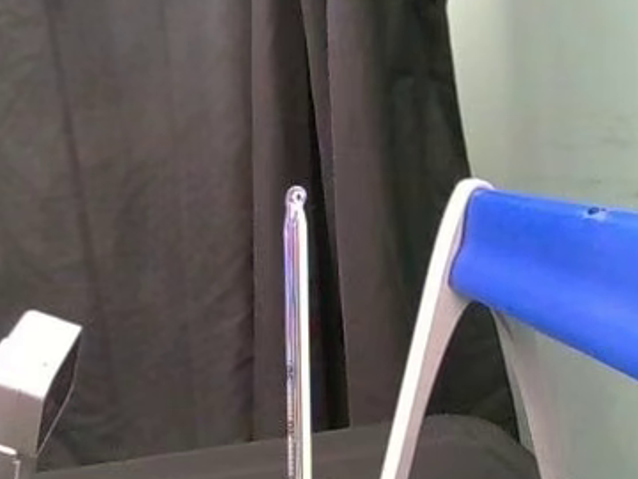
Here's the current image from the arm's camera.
Query: Give me the range from the camera to the point at (93, 2).
Result: 116.8 cm.
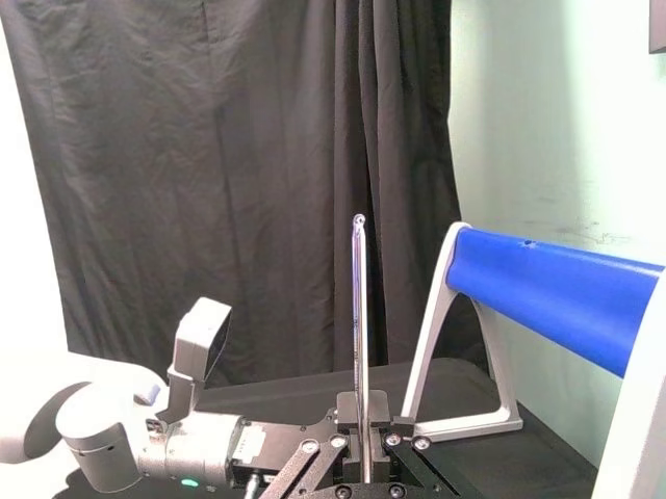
Query: Give me the range from the camera to the point at (221, 425).
Result: 34.3 cm.
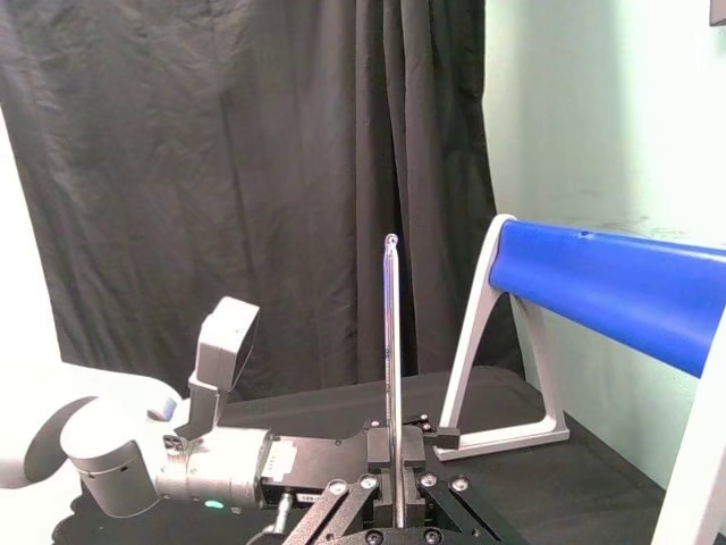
Query: Give me the range from the camera to the point at (511, 395).
Result: 65.5 cm.
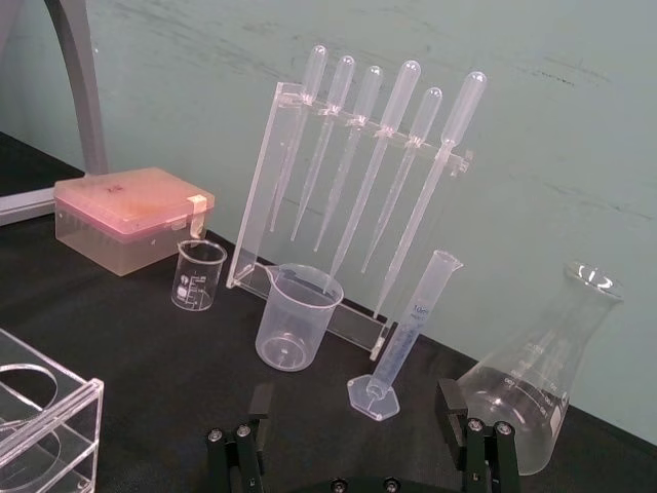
Query: Give me the range from the camera to the point at (639, 171).
Result: 53.3 cm.
